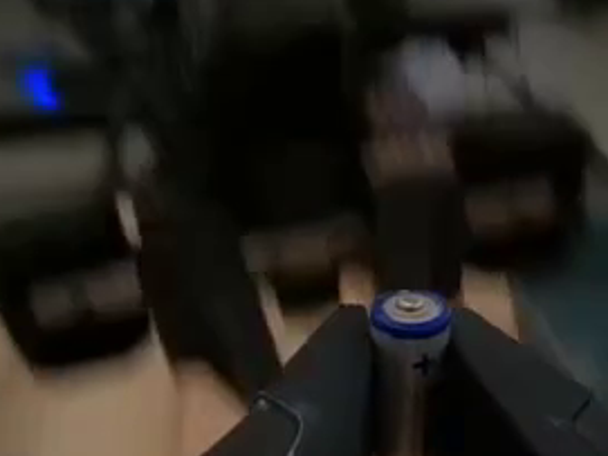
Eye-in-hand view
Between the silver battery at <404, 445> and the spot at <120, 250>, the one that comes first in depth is the silver battery at <404, 445>.
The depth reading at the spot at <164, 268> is 203 millimeters.
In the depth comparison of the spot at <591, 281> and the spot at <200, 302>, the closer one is the spot at <200, 302>.
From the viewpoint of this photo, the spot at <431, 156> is 210 millimeters away.
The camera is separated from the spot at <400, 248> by 204 millimeters.
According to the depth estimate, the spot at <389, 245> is 205 millimeters from the camera.
